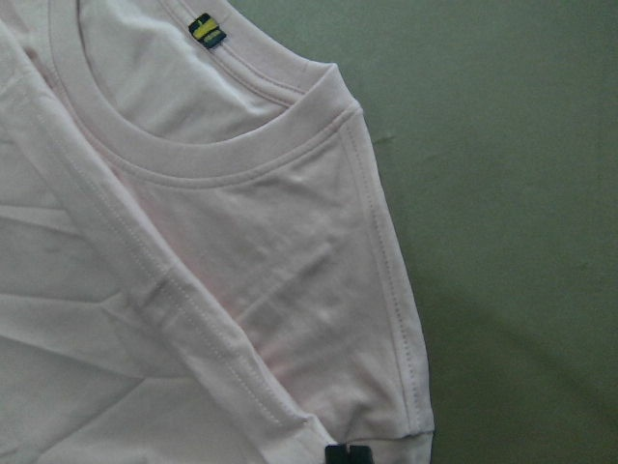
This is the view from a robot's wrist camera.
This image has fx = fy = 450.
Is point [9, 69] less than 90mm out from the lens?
Nope
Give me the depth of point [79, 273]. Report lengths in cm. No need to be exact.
21cm
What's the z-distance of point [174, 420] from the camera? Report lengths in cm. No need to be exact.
19cm
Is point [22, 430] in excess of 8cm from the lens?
Yep
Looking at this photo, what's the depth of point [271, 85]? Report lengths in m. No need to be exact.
0.20m
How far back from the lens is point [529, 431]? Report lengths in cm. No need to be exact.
17cm
